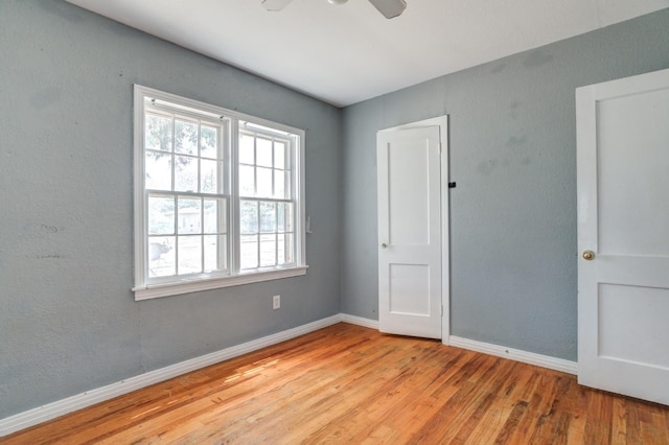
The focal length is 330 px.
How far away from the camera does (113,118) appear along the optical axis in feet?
7.70

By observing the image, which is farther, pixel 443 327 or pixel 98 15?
pixel 443 327

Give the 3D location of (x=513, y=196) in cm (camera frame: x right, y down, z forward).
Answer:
(157, -22, 290)

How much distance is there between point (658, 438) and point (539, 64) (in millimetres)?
2687

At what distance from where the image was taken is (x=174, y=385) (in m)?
2.47

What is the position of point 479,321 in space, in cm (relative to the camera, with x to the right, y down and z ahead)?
(136, 93, 309)

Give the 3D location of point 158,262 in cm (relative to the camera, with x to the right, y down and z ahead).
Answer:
(-139, 32, 261)

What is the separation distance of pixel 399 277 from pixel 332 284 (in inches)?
35.0

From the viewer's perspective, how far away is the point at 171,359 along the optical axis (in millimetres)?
2605

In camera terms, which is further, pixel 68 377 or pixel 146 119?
pixel 146 119

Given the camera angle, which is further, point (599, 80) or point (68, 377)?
point (599, 80)

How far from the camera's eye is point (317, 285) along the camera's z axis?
385cm

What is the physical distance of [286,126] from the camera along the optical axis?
3.50m

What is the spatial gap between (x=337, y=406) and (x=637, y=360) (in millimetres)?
2029

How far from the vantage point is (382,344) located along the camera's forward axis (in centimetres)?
333

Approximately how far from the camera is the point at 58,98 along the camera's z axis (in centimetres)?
212

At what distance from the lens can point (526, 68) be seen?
9.29ft

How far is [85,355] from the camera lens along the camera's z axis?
220 centimetres

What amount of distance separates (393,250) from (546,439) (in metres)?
2.06

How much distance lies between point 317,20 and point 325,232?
2.25 metres

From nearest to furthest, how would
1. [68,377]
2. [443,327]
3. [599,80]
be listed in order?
[68,377], [599,80], [443,327]

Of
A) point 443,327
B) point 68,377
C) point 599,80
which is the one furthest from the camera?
point 443,327

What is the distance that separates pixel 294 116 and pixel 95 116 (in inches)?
72.8
